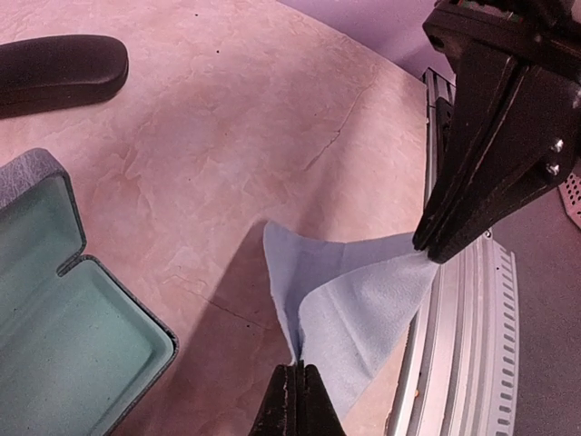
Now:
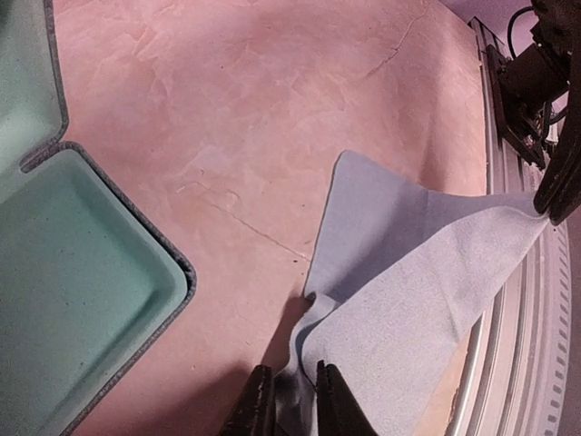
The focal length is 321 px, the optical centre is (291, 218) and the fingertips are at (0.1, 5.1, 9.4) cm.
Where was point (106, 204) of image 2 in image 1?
[116, 295]
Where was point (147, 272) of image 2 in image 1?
[147, 339]
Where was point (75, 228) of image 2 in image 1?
[97, 311]
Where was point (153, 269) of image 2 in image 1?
[151, 337]
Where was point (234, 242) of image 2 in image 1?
[204, 315]
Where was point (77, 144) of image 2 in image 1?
[94, 257]
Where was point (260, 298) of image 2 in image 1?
[224, 352]
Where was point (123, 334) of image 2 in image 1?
[134, 378]
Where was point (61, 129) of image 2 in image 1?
[81, 247]
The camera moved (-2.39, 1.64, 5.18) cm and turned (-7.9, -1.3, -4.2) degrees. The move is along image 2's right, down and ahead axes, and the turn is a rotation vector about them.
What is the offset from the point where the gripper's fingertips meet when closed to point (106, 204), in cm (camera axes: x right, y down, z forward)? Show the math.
Match in image 1: (116, 295)
Lens distortion: too large to triangulate
Depth by eye ≈ 8.6 cm
Right of the camera ≈ -5.6 cm
Down from the camera ≈ -0.4 cm
Offset = (right, down, depth) - fingertips = (-5.6, -0.4, 8.6) - (0.1, 5.1, 9.4) = (-5.7, -5.5, -0.8) cm
If I closed now, would that point be between the fingertips? no
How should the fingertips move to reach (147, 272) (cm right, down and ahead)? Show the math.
Match in image 1: (147, 339)
Lens distortion: too large to triangulate
Depth by eye ≈ 9.0 cm
Right of the camera ≈ -4.4 cm
Down from the camera ≈ 1.7 cm
Offset = (right, down, depth) - fingertips = (-4.4, 1.7, 9.0) - (0.1, 5.1, 9.4) = (-4.5, -3.4, -0.4) cm
If I closed now, would that point be between the fingertips? no
